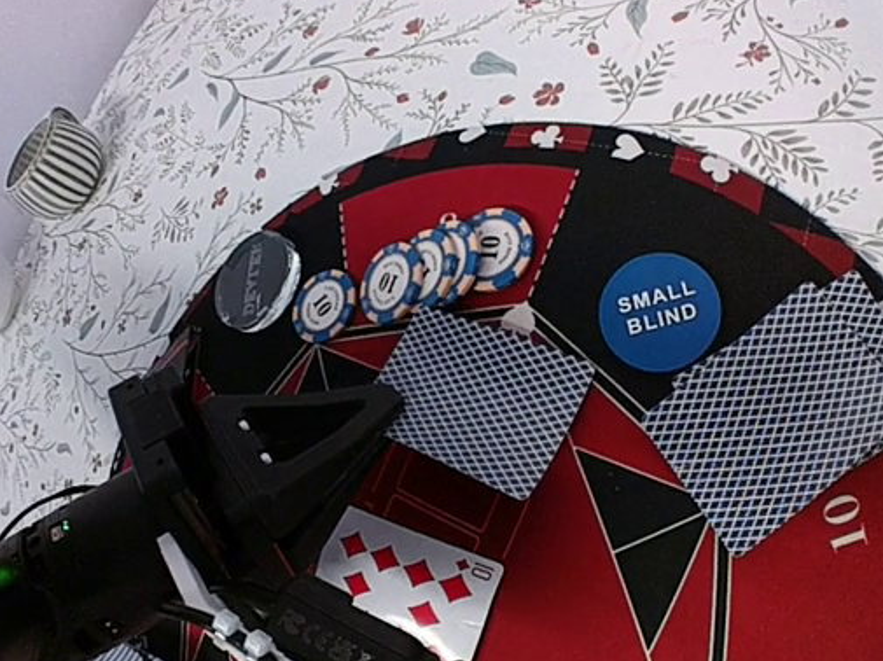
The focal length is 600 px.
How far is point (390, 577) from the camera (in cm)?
24.2
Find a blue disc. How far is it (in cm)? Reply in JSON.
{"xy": [660, 312], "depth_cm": 21.4}
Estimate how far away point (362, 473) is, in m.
0.227
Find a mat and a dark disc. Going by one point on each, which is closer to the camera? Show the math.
Mat: at (840, 646), depth ≈ 15.3 cm
Dark disc: at (259, 282), depth ≈ 32.4 cm
Compare the depths: 15.3 < 32.4
Answer: mat
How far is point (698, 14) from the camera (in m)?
0.240
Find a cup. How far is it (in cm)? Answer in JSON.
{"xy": [53, 161], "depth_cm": 45.6}
